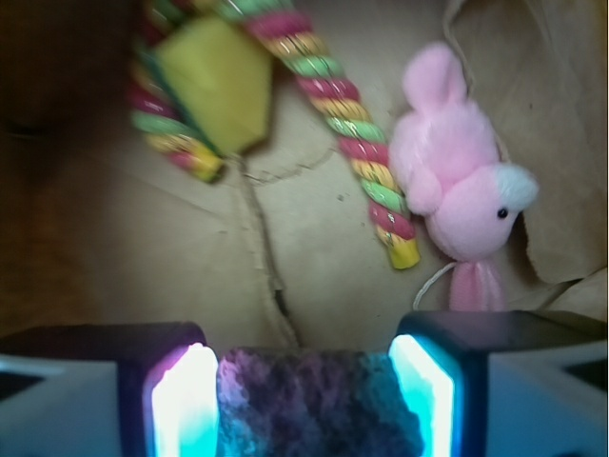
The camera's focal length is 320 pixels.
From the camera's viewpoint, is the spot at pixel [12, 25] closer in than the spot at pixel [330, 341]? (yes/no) Yes.
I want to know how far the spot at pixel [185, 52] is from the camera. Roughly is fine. 104mm.
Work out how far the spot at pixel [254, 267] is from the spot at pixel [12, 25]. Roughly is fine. 132mm.
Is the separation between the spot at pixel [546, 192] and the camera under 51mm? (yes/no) No.
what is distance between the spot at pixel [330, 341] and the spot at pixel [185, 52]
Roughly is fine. 133mm.
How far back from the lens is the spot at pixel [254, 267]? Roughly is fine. 146mm.
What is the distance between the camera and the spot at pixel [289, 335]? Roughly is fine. 144mm.
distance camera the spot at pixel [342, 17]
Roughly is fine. 143mm.
